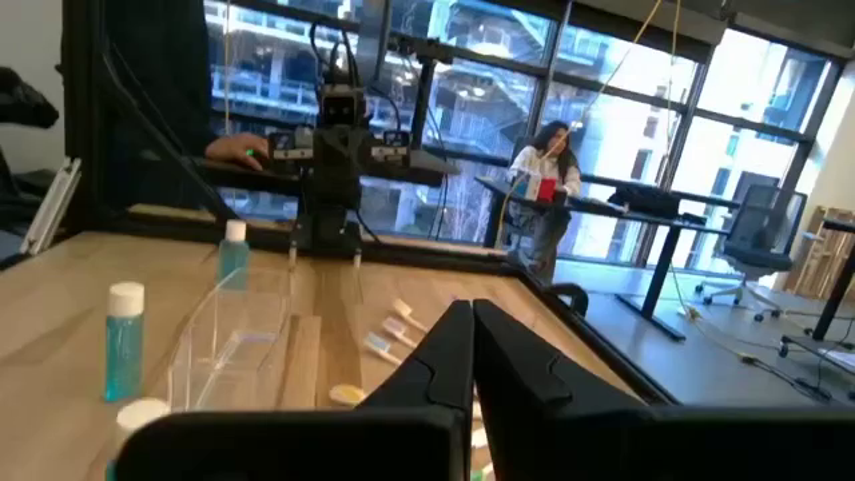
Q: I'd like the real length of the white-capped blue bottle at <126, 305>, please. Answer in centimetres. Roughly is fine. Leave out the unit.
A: 10
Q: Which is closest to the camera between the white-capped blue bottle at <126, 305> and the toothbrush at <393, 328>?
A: white-capped blue bottle
